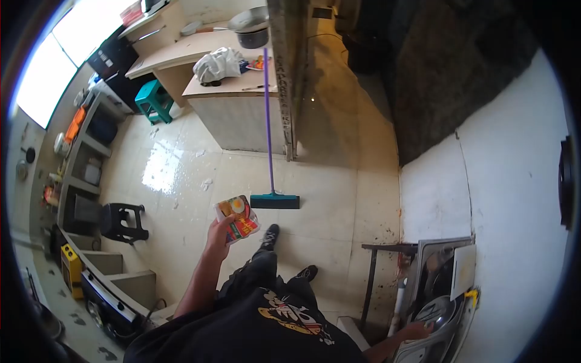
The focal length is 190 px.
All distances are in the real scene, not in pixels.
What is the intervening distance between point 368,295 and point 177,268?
5.253ft

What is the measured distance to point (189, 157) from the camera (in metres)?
1.587

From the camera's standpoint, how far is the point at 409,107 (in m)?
1.249

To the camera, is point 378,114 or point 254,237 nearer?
point 254,237

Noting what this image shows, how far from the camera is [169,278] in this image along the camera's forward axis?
131.1cm

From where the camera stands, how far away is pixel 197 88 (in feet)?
2.911

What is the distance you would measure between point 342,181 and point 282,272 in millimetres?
839

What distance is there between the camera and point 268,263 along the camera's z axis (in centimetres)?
61.9

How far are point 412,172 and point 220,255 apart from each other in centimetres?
139.0

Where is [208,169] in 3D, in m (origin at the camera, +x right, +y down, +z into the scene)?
(-0.743, -0.128, 1.569)

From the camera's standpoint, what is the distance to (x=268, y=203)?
55.67 inches

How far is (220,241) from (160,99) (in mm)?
1958

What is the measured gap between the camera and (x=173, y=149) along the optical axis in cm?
164.8

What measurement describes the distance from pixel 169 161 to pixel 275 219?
4.060 ft

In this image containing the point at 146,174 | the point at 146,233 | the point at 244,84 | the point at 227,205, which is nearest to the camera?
the point at 227,205

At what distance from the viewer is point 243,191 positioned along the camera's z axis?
150.2 centimetres

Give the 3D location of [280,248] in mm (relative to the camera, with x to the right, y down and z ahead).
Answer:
(-78, 483, 1330)

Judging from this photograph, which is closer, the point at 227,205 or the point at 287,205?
the point at 227,205

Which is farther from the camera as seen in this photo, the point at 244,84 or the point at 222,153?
the point at 222,153

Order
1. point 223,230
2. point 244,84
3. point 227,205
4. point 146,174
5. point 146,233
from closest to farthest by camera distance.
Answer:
point 223,230 → point 227,205 → point 244,84 → point 146,233 → point 146,174

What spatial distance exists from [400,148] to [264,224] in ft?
4.385

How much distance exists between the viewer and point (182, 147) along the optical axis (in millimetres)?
1621

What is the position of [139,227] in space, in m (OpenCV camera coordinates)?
(-1.505, 0.442, 1.361)
